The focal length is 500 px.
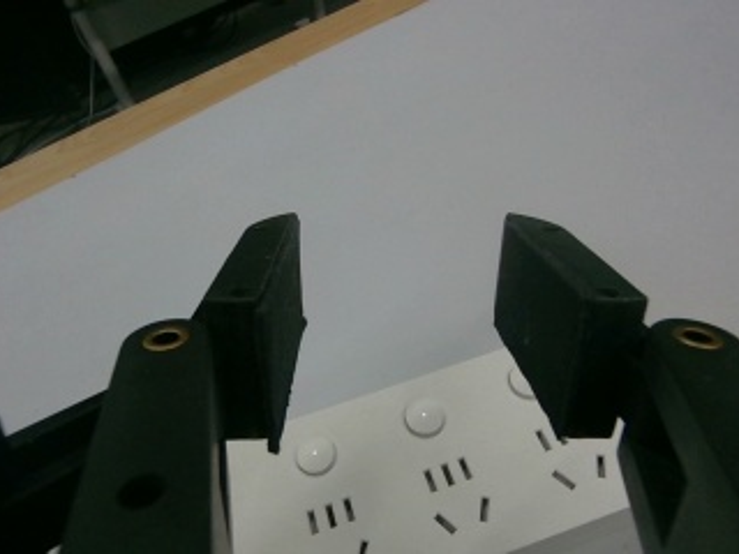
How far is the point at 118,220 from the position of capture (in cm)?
33.2

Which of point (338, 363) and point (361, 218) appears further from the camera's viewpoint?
point (361, 218)

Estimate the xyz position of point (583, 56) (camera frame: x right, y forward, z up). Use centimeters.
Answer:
(16.5, 38.8, 17.1)

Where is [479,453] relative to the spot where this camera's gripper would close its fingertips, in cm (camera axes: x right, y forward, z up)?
(3.5, 6.9, -6.7)

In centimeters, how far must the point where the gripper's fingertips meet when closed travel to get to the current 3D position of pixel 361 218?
19.9

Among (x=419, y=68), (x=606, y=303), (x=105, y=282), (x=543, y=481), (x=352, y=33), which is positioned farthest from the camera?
(x=352, y=33)

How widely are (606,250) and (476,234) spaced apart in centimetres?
6.8

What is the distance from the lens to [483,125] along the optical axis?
1.140 ft

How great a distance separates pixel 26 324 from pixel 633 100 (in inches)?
16.21

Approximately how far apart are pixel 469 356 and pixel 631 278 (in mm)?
93

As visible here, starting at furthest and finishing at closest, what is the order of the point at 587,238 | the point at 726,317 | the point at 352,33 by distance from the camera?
the point at 352,33, the point at 587,238, the point at 726,317

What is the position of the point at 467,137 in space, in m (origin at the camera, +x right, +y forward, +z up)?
(0.066, 0.341, 0.095)

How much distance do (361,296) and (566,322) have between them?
0.185 m

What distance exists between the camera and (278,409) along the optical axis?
8.9 centimetres

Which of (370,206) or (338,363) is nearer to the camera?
(338,363)

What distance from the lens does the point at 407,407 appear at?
7.43 inches

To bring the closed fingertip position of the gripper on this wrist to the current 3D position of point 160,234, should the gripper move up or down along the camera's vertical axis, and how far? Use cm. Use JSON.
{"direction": "up", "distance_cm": 2.3}

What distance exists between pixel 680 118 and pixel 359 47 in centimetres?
26.2

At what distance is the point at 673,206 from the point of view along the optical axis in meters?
0.278

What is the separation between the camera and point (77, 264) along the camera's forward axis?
1.019ft

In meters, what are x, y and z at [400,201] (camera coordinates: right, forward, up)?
(0.019, 0.309, 0.046)

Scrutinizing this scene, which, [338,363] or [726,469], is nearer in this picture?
[726,469]

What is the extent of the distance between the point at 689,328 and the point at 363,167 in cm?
27.4

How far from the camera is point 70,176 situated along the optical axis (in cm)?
37.4

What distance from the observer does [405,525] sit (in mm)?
165

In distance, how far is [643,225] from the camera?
27.3 cm

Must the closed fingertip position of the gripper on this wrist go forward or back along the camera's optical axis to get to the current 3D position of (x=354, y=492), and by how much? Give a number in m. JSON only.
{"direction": "forward", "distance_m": 0.066}
